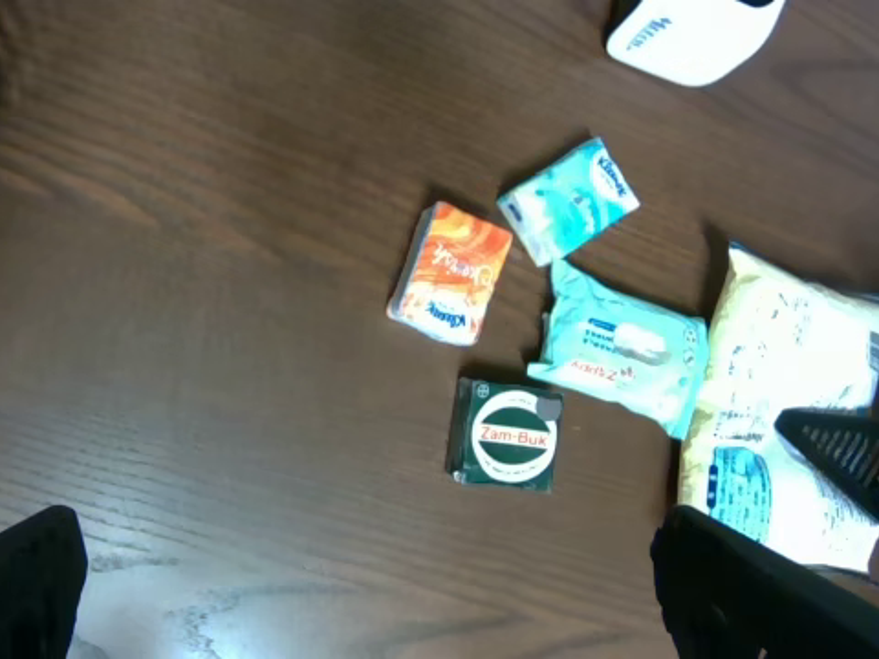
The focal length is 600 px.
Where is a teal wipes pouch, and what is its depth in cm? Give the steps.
Position in the image: (625, 348)
Opposite edges: (548, 320), (700, 384)
Apparent size = sqrt((700 - 548)^2 + (384 - 320)^2) = 165 px
Actual size ≈ 10.9 cm
Depth = focal length * actual size / apparent size = 600 * 10.9 / 165 = 39.6 cm
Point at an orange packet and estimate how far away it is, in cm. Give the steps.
Position in the image: (438, 304)
Opposite edges: (428, 334), (472, 216)
Apparent size = sqrt((472 - 428)^2 + (334 - 216)^2) = 126 px
Actual size ≈ 7.5 cm
Depth = focal length * actual size / apparent size = 600 * 7.5 / 126 = 35.7 cm
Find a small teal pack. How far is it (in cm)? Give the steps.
Position in the image: (564, 207)
Opposite edges: (518, 236), (619, 170)
Apparent size = sqrt((619 - 518)^2 + (236 - 170)^2) = 121 px
Actual size ≈ 7.7 cm
Depth = focal length * actual size / apparent size = 600 * 7.7 / 121 = 38.2 cm
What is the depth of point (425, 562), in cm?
37.2
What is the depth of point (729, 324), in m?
0.397
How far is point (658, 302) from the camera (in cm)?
41.4
